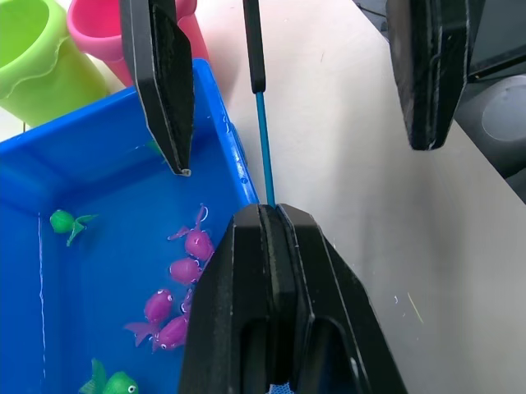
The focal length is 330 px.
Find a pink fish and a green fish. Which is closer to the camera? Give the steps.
Pink fish: pixel (158, 308), depth ≈ 22.3 cm
Green fish: pixel (62, 222), depth ≈ 26.5 cm
Depths: 22.3 < 26.5
Closer: pink fish
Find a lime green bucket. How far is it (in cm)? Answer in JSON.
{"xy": [48, 80], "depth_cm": 27.7}
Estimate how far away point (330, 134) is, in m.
0.290
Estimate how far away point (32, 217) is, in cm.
25.5
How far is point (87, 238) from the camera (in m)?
0.277
